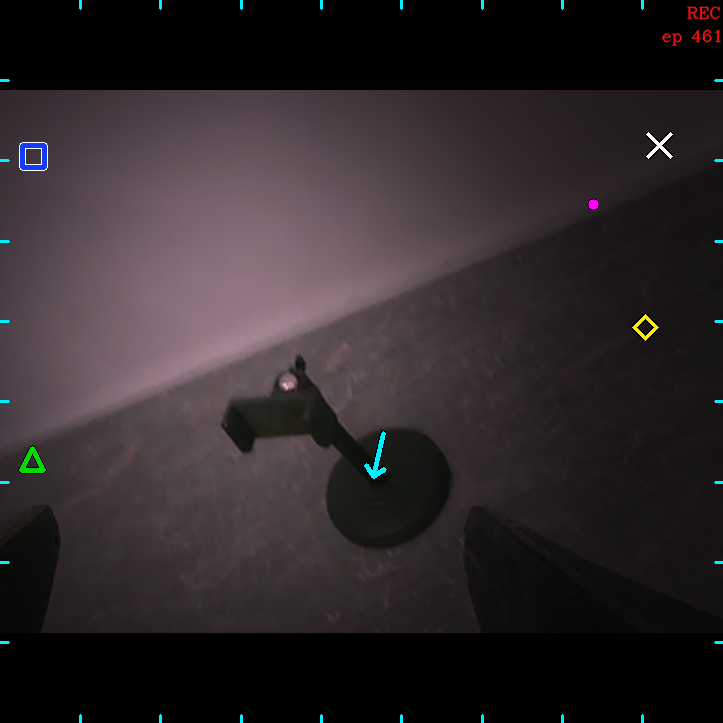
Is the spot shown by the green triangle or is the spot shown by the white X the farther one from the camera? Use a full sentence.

In terms of distance to the camera, between the spot shown by the green triangle and the spot shown by the white X the larger belongs to the spot shown by the green triangle.

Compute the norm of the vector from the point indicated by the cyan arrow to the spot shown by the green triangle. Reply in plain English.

Straight-line distance, the point indicated by the cyan arrow to the spot shown by the green triangle: 54 cm.

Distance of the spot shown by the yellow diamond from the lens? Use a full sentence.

Seen from the camera, the spot shown by the yellow diamond lies at a depth of 62 cm.

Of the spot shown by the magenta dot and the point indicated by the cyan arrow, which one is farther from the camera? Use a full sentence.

Comparing the point indicated by the cyan arrow with the spot shown by the magenta dot, the object at greater depth is the spot shown by the magenta dot.

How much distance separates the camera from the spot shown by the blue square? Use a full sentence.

The range from the camera to the spot shown by the blue square is 65 cm.

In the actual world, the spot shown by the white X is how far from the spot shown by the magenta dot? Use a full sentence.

The straight-line distance between the spot shown by the white X and the spot shown by the magenta dot is 7 cm.

